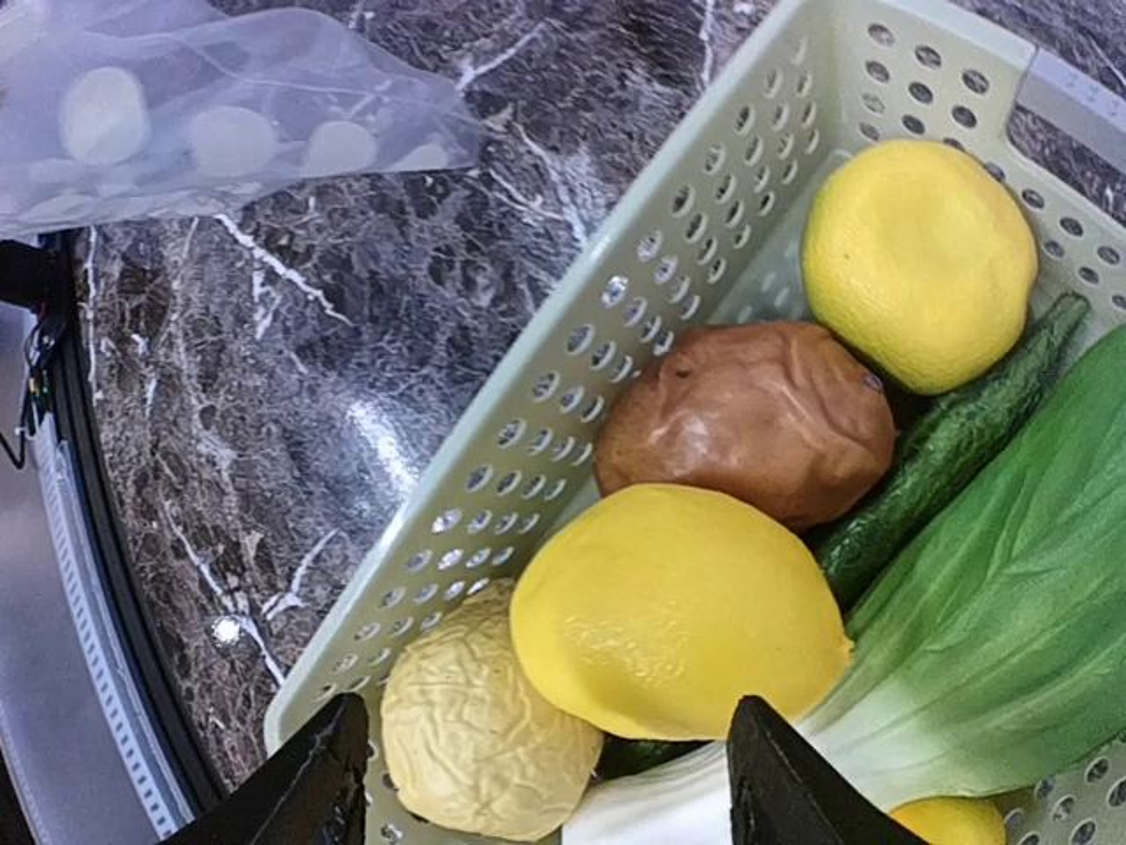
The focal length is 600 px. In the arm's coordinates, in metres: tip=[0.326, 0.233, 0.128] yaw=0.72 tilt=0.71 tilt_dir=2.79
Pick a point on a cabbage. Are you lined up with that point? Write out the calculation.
Cabbage: at (1038, 601)
Spot straight below the gripper: (603, 687)
Gap right in the image ≈ 0.098 m
Gap up in the image ≈ 0.014 m
Image right, in the arm's axes = (cos(yaw), sin(yaw)) = (cos(0.72), sin(0.72)) = (0.752, 0.659)
Image up, in the arm's axes = (-sin(yaw), cos(yaw)) = (-0.659, 0.752)
Move = gap right × image right + gap up × image up = 0.098 × (0.752, 0.659) + 0.014 × (-0.659, 0.752) = (0.064, 0.075) m
Target = tip + move = (0.326, 0.233) + (0.064, 0.075) = (0.390, 0.308) m
Length of the move = √(0.064² + 0.075²) = 0.099 m
Lined up (within 0.02 m)? 0.099 ≥ 0.02, so no
